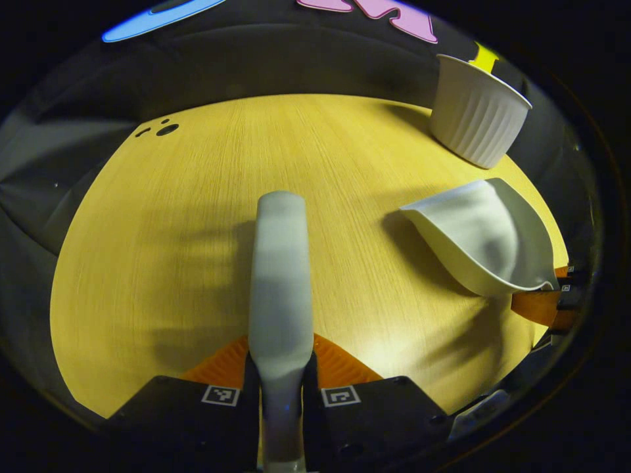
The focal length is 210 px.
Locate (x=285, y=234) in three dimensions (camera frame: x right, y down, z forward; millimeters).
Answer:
(-18, -1, 130)

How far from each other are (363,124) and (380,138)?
6.1 centimetres

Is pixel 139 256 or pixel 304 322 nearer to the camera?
pixel 304 322

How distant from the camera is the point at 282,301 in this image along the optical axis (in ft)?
0.353

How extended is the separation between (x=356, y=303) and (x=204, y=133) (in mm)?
387

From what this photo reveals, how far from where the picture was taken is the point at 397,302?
164 millimetres

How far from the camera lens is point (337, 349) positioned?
0.112 m

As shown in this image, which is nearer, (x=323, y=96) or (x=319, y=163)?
(x=319, y=163)

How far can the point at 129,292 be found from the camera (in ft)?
0.454

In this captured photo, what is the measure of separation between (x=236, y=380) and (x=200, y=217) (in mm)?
183

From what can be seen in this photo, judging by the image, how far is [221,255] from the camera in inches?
6.92

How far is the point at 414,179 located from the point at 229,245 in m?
0.247

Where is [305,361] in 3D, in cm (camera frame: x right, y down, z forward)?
(-0.2, 7.6, 9.5)

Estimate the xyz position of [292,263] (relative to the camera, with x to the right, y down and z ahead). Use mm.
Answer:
(-13, 18, 120)

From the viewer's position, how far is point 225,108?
37.4cm

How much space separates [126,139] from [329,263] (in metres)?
0.590

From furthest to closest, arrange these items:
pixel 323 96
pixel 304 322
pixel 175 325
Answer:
pixel 323 96 → pixel 175 325 → pixel 304 322

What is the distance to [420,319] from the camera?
0.513 feet

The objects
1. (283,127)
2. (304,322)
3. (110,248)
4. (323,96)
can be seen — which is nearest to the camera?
(304,322)

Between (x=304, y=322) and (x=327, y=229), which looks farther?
(x=327, y=229)

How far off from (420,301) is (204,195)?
0.260 m

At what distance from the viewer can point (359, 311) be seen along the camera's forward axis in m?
0.158

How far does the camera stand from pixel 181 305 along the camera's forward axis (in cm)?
14.4
